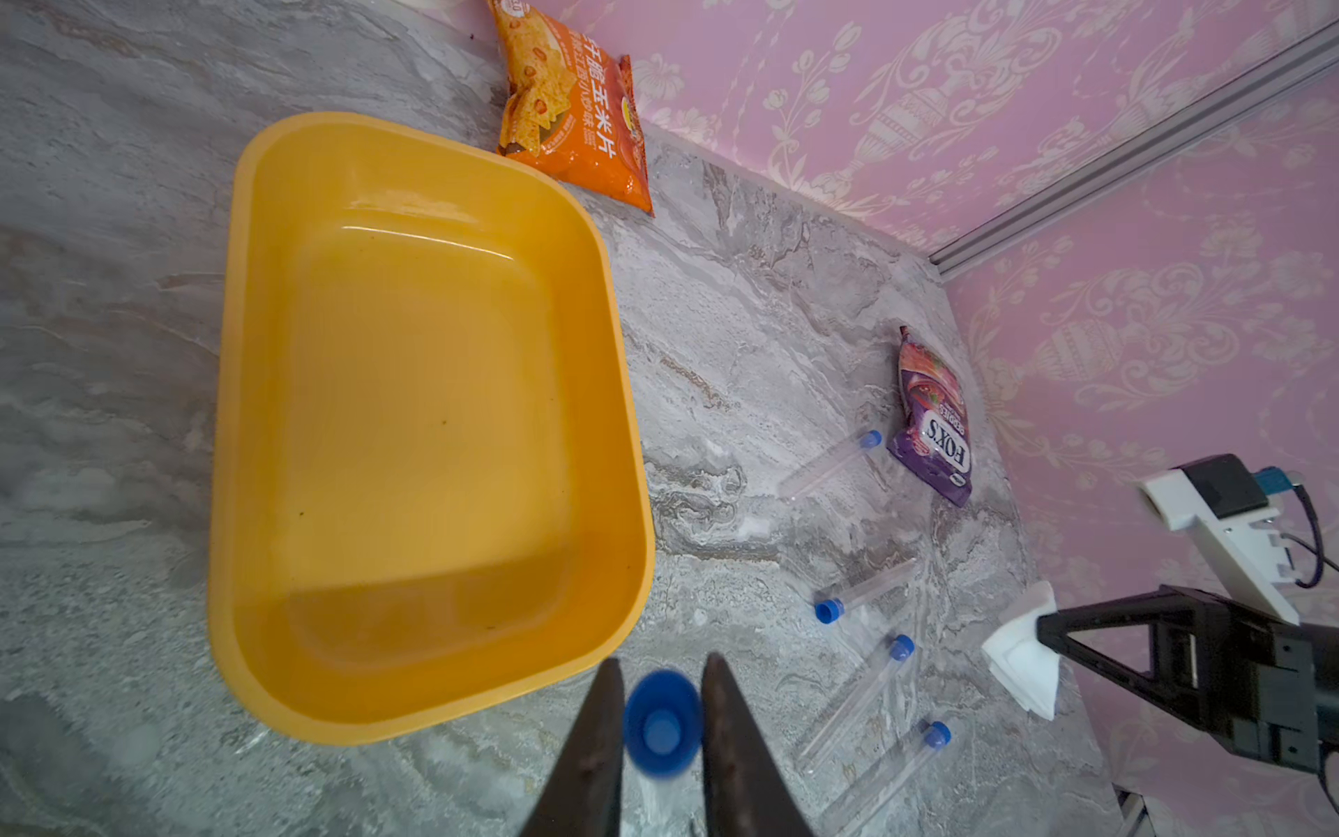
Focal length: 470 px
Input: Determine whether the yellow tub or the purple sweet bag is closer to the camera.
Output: yellow tub
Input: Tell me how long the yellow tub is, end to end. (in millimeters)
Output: 244
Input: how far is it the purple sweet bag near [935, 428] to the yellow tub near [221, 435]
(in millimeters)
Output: 567
